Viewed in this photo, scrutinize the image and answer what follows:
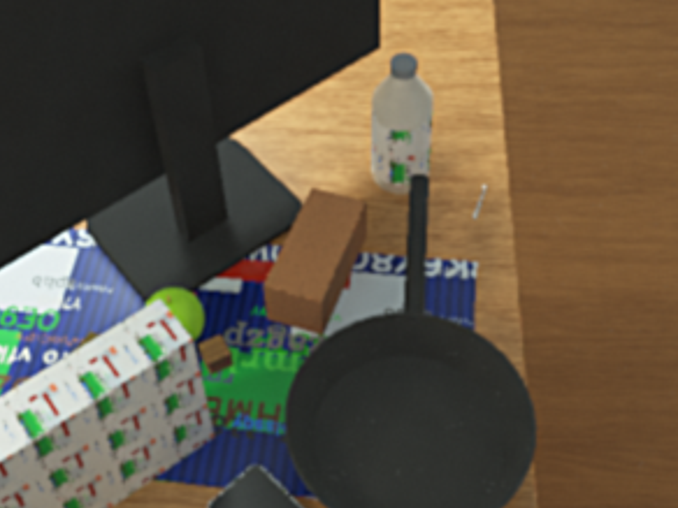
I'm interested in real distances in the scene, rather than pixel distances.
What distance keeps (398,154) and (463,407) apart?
0.297m

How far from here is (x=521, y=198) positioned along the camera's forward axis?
2153 mm

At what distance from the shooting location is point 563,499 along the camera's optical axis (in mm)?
1784

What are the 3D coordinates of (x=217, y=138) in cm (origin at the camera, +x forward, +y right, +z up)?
(118.8, -13.6, 12.9)

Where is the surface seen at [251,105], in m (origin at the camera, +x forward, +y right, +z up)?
(1.192, -0.097, 0.166)

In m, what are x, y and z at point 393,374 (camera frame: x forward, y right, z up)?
(1.136, 0.055, -0.122)

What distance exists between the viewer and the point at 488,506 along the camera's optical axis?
1026 mm

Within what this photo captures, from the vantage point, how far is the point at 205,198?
1.200 meters

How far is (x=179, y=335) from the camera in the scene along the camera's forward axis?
956mm

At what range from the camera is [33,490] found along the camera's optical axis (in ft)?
3.111

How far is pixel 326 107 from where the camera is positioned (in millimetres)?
1376

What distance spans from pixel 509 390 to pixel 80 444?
41.9 cm

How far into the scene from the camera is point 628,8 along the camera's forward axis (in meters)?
2.483

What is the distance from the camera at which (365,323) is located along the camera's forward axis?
3.700 ft
